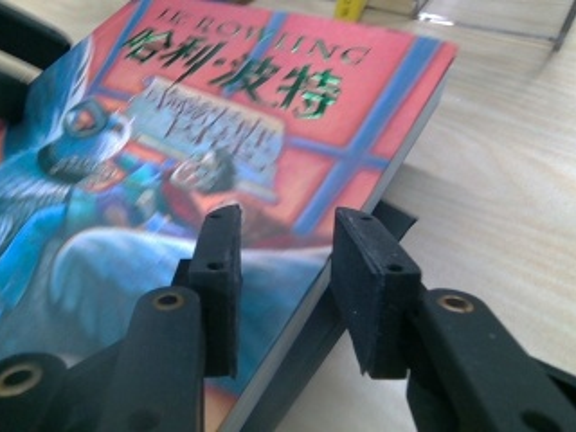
The surface at column 15, row 123 appears at a camera distance of 16 cm.
The depth of the surface at column 503, row 40 is 23 cm.
From the viewpoint of this photo, the book located at column 233, row 108 is 14 cm away.
Of the surface at column 553, row 74 and the surface at column 42, row 162, the shallower in depth is the surface at column 42, row 162.
In this image, the surface at column 18, row 312 is behind the surface at column 242, row 396 by roughly 2 cm.
